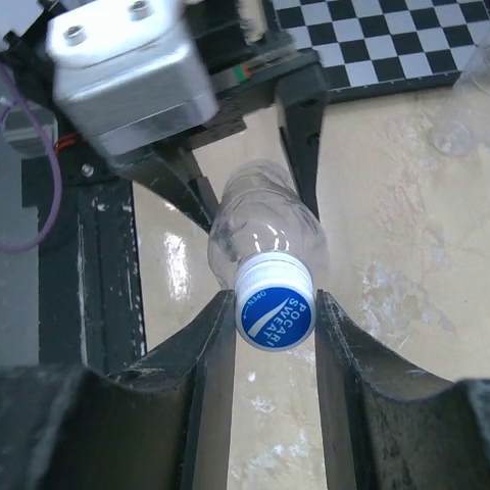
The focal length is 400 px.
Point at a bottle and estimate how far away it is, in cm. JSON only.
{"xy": [266, 254], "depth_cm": 15.3}
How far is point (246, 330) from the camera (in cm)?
10.2
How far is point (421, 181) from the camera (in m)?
0.492
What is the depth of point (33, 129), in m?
0.497
